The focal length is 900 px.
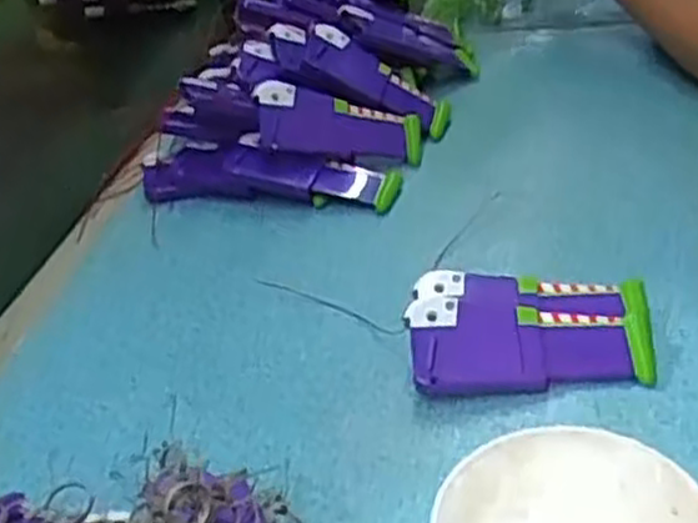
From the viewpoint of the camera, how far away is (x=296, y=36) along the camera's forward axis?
0.67 m

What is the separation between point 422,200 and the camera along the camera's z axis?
0.60m

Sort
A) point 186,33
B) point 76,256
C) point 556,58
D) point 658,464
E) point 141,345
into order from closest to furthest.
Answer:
1. point 658,464
2. point 141,345
3. point 76,256
4. point 556,58
5. point 186,33

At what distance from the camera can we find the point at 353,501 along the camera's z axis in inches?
15.82

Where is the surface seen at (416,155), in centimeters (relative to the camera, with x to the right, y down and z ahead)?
(4.8, -7.6, 63.9)

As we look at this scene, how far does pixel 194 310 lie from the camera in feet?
1.75

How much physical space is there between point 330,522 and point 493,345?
120 mm

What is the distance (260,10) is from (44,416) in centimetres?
38.7

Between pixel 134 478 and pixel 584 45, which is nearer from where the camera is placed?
pixel 134 478

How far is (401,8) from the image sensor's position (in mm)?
771

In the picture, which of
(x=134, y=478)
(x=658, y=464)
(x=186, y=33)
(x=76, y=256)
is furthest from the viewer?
(x=186, y=33)

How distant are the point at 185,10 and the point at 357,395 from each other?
68.2 cm

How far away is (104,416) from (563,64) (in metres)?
0.49

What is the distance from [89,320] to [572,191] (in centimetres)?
31.1

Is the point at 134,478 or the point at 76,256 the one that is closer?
the point at 134,478

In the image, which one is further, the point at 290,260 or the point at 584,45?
the point at 584,45

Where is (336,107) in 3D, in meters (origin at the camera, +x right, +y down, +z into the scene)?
(-0.009, -0.108, 0.632)

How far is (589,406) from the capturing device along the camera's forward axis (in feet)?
1.40

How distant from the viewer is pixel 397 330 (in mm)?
487

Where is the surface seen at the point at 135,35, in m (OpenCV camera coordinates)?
(-0.252, -0.267, 1.060)

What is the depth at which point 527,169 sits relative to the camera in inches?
23.57

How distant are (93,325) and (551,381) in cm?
27.3

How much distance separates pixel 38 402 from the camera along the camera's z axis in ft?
1.59
